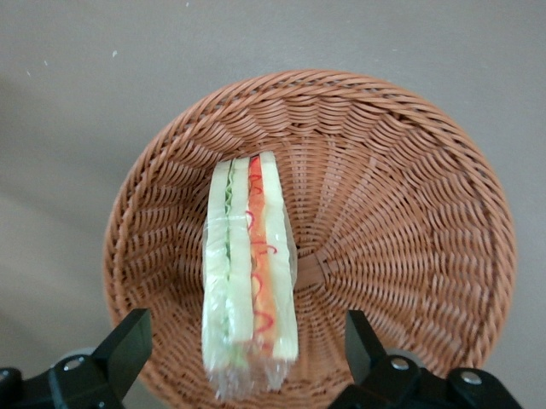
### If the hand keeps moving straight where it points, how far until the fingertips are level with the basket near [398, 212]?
4.4 inches.

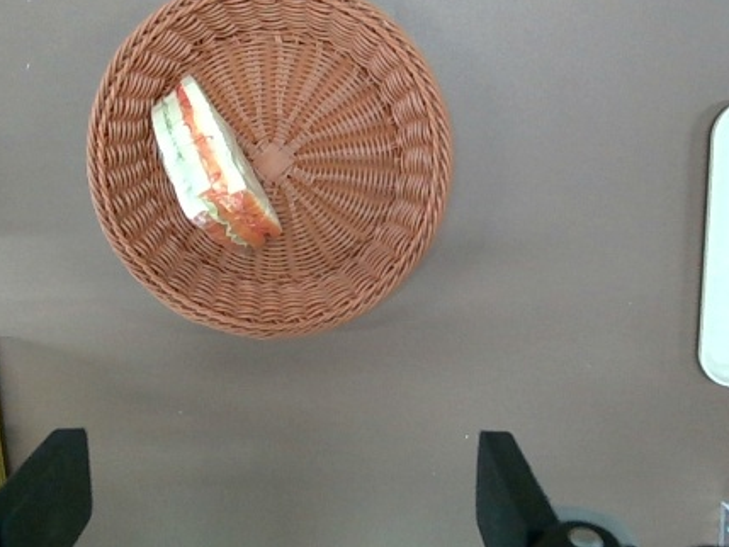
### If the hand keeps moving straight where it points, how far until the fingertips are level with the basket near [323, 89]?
16.6 inches.

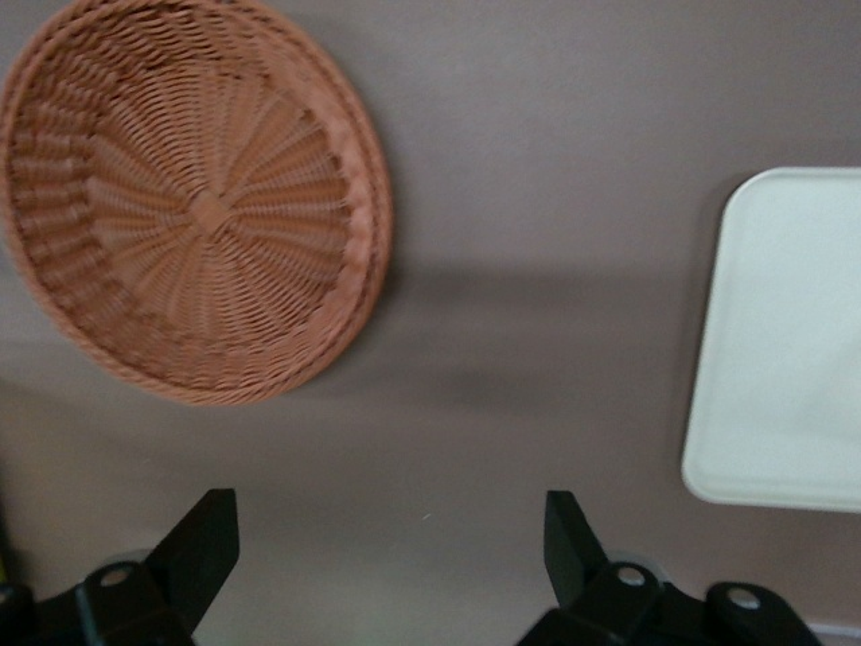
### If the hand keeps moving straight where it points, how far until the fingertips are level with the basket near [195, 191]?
10.5 inches.

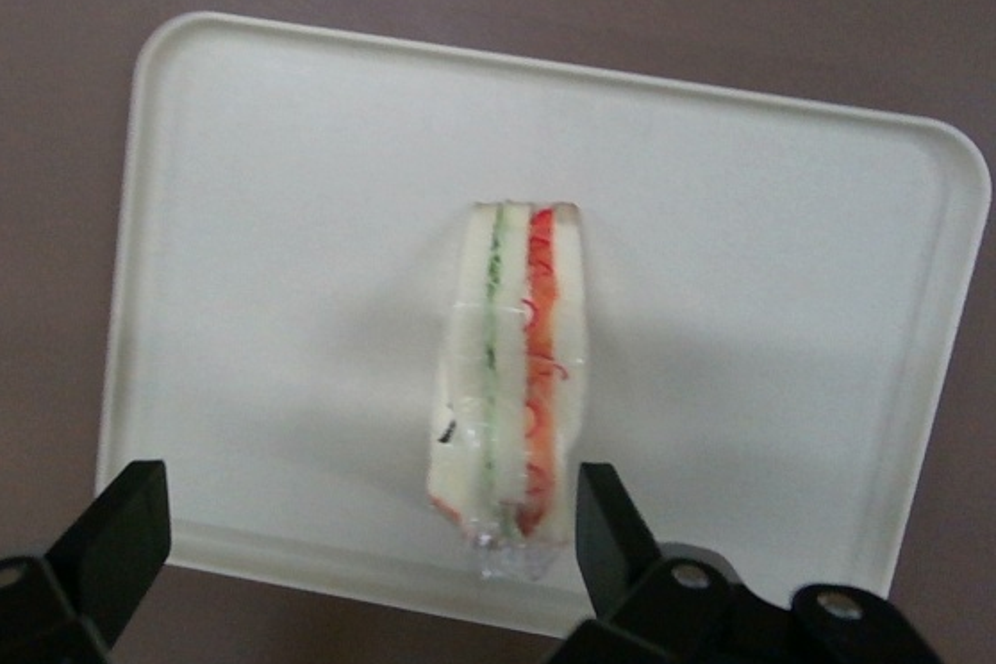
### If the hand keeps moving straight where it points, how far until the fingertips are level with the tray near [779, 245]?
6.1 inches.

